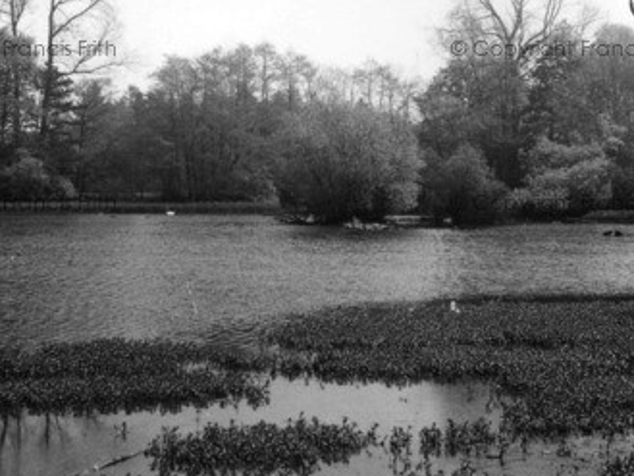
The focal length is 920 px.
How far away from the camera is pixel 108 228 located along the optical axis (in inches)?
2658

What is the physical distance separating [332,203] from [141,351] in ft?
185

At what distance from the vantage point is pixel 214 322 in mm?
25993

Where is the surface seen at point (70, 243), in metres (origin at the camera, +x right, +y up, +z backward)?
(-13.95, -0.32, -52.06)

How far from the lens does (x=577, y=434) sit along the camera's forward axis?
14.5 metres

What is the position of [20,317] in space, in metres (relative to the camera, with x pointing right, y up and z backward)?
(-8.44, -2.24, -26.26)

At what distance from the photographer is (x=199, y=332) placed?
24.4 m

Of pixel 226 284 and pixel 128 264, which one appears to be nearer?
pixel 226 284

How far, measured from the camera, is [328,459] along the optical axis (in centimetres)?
1325

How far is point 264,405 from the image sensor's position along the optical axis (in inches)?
656

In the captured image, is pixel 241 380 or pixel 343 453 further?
pixel 241 380

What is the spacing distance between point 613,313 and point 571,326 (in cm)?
299

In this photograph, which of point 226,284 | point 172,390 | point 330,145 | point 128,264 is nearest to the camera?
point 172,390

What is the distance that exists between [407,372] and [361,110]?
5886 cm

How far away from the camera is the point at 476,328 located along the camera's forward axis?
23.9 metres

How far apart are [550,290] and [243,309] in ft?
37.5

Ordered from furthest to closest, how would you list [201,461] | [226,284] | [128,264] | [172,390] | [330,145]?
[330,145] → [128,264] → [226,284] → [172,390] → [201,461]

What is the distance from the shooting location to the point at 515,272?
3881cm

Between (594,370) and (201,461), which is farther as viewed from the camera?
(594,370)

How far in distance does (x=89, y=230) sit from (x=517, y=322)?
150ft

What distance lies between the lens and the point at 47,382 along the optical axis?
17749 millimetres

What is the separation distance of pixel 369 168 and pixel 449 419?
6006 centimetres

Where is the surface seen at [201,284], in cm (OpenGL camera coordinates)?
(-434, -173, -3464)
